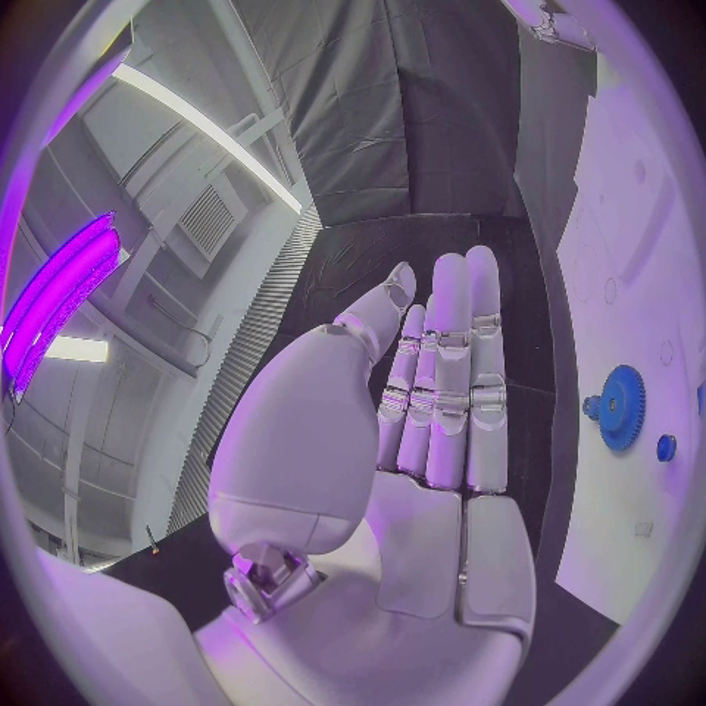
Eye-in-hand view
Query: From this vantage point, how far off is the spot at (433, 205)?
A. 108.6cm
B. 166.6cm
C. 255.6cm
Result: A
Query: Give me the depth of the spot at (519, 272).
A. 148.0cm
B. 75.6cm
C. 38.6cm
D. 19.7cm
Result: B
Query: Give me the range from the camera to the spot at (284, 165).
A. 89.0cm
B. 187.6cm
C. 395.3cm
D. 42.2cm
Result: B
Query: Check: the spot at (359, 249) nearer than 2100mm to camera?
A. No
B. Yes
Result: B
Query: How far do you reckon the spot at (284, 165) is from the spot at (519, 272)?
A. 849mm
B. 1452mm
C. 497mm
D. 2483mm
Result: D
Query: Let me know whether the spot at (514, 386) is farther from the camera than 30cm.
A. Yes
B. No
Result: A
